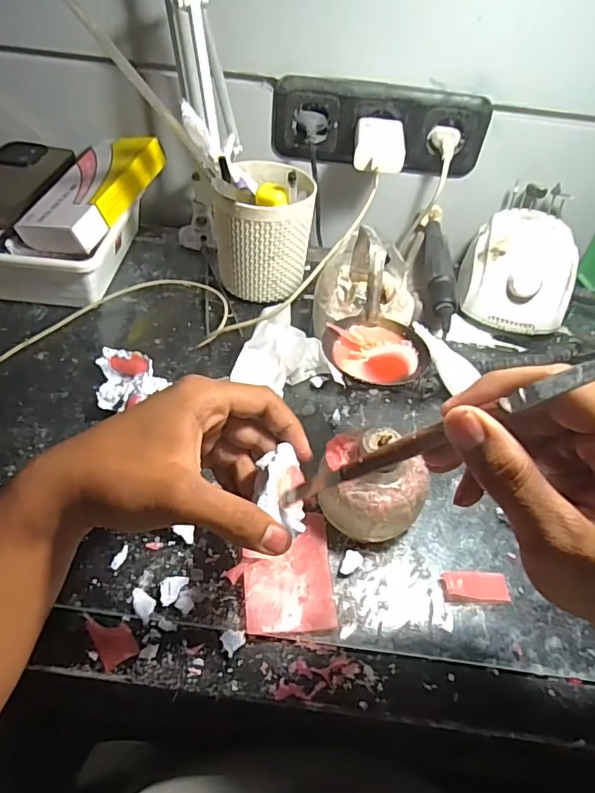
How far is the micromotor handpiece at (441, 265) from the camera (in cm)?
54.4
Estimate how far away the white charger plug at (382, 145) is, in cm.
52.3
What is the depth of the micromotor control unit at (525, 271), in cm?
55.5
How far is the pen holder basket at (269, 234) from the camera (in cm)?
52.3
